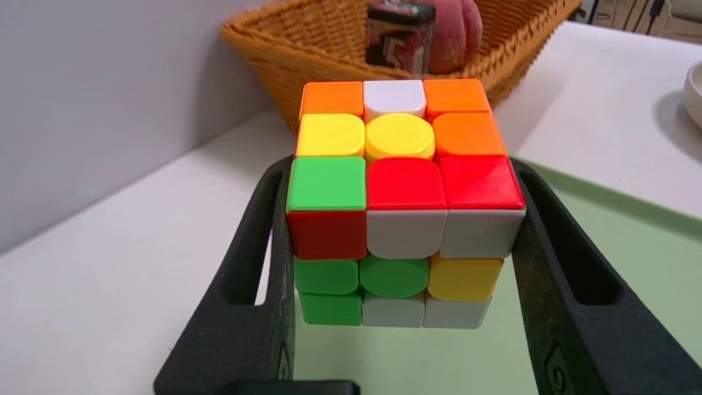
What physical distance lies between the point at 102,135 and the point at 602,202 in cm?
32.5

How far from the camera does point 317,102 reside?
4.96 inches

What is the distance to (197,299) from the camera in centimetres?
23.4

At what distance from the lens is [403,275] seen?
119mm

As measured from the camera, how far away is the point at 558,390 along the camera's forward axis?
78 millimetres

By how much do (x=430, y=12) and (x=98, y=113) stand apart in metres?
0.235

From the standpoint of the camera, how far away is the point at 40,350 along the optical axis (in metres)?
0.210

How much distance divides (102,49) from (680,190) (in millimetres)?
390

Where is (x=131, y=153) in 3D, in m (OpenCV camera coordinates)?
(-0.152, -0.030, 0.301)

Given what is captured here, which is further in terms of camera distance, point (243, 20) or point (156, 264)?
point (243, 20)

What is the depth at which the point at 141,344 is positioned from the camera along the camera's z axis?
0.698 feet

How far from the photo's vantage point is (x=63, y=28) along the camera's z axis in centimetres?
24.0

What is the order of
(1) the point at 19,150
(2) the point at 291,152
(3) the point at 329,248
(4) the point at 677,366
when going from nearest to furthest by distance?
(4) the point at 677,366 → (3) the point at 329,248 → (1) the point at 19,150 → (2) the point at 291,152

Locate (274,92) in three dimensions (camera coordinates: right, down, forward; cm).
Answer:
(-5.7, -7.9, 32.7)

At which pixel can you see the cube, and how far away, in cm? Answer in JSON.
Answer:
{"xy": [397, 197], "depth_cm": 10.1}

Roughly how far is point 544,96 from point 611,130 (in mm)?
71

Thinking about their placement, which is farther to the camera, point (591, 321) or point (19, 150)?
point (19, 150)

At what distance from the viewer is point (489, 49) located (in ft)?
1.475
